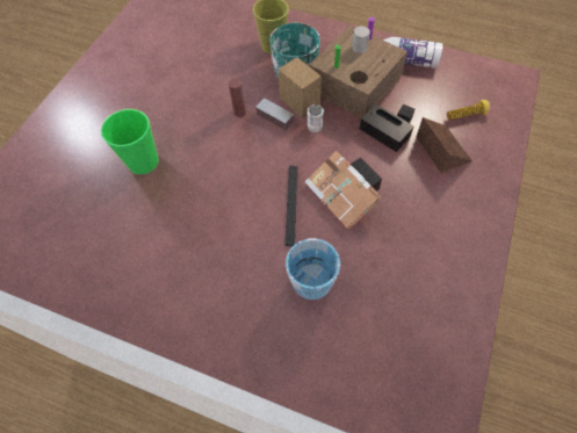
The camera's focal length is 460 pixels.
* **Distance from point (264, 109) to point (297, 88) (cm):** 9.1
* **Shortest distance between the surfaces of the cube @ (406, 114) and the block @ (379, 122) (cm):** 1.3
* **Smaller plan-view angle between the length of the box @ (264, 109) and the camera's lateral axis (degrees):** 36
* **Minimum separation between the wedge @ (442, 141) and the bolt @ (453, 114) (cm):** 1.3
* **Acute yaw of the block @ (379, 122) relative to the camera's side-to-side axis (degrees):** 41
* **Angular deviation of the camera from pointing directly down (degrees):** 29
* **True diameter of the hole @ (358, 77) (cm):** 3.8
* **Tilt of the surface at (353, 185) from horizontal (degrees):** 28
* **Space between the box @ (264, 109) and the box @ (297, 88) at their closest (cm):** 2.0
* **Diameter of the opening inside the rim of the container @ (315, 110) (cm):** 3.0
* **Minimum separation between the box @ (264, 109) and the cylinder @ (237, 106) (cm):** 2.4
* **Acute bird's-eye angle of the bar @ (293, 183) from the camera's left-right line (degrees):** 88
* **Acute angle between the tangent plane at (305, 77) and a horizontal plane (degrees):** 1
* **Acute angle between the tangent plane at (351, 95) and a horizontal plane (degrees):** 90
